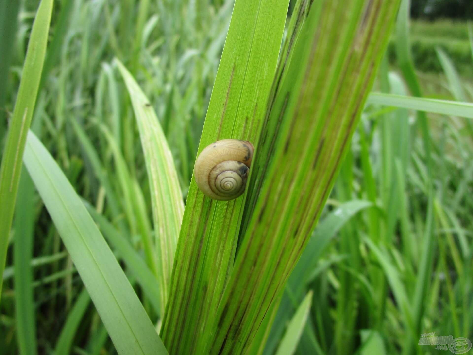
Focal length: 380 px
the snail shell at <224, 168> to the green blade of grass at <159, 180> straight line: 3.1 centimetres
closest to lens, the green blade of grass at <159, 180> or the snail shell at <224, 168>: The snail shell
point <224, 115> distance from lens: 10.2 centimetres
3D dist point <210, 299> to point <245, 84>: 5.7 centimetres
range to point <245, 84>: 10.1 centimetres
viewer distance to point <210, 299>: 10.0 centimetres
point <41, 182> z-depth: 11.9 centimetres
